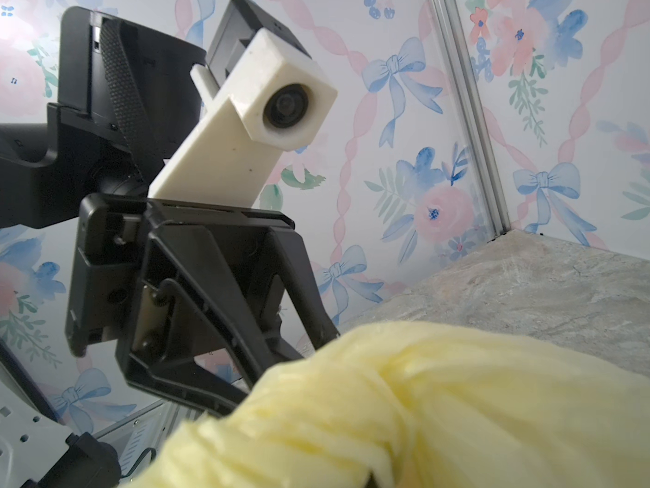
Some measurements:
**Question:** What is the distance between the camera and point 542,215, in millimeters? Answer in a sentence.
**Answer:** Along the camera's viewing axis, point 542,215 is 584mm out.

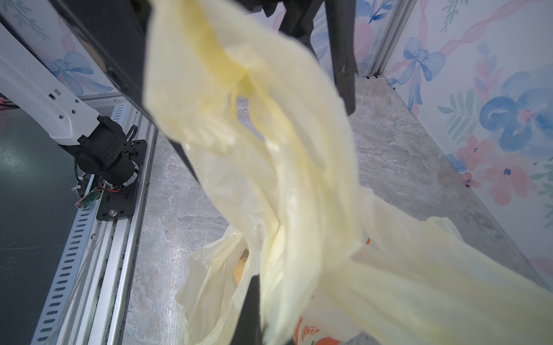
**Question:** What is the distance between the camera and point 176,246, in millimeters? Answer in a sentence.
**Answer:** Along the camera's viewing axis, point 176,246 is 379mm out.

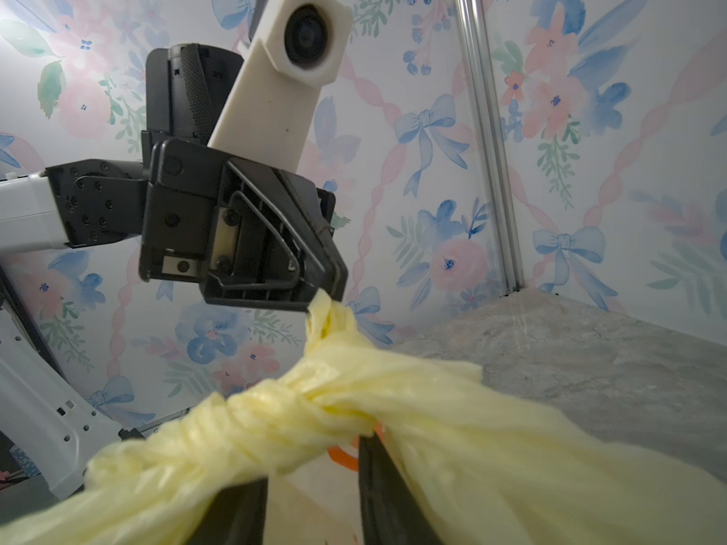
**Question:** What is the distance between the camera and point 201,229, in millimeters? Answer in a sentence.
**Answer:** Along the camera's viewing axis, point 201,229 is 135mm out.

